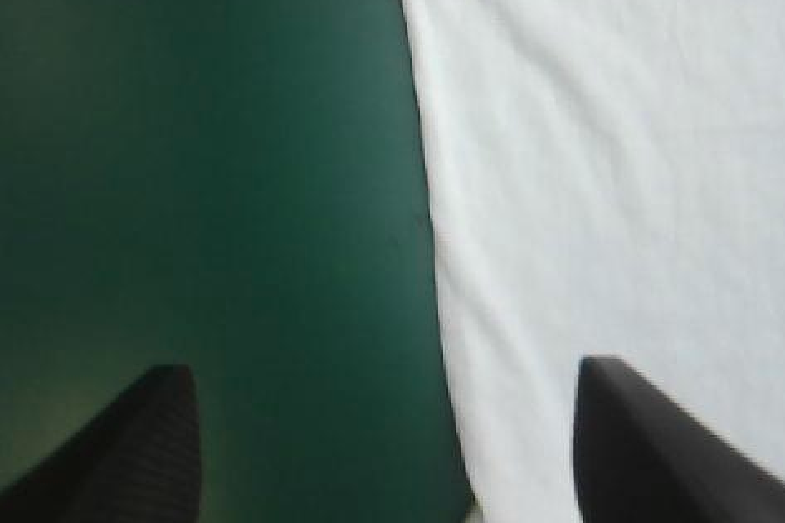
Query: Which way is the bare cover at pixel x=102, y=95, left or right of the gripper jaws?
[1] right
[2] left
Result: [2]
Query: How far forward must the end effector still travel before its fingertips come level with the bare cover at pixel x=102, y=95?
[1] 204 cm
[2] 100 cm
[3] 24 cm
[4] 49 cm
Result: [3]
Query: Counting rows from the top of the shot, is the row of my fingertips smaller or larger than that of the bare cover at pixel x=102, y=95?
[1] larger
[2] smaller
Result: [1]
